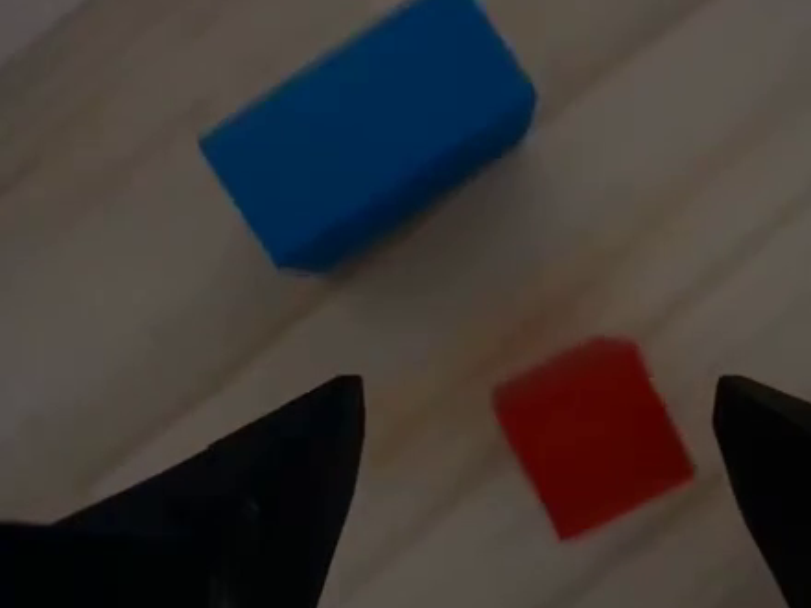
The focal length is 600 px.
Q: Find the blue block. Give the pixel, then the depth in metres.
A: x=365, y=122, 0.12 m
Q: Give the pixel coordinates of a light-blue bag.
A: Not in view
Q: need width of the small red cube
Measure in metres.
A: 0.03
